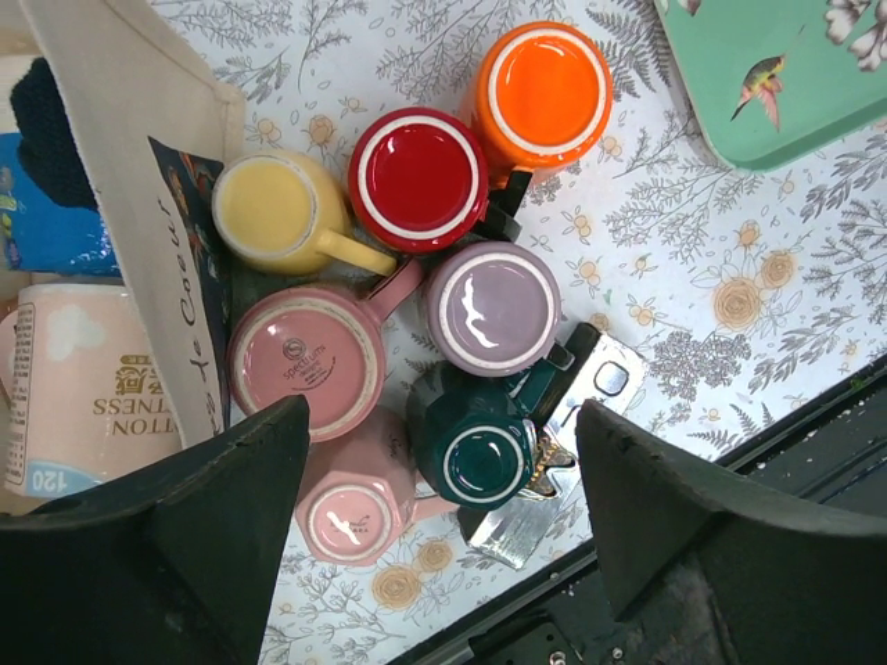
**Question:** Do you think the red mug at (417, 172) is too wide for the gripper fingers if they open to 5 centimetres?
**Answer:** Yes.

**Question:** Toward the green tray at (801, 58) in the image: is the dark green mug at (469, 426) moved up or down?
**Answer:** Up.

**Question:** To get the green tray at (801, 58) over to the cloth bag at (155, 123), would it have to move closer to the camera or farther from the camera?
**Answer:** Closer.

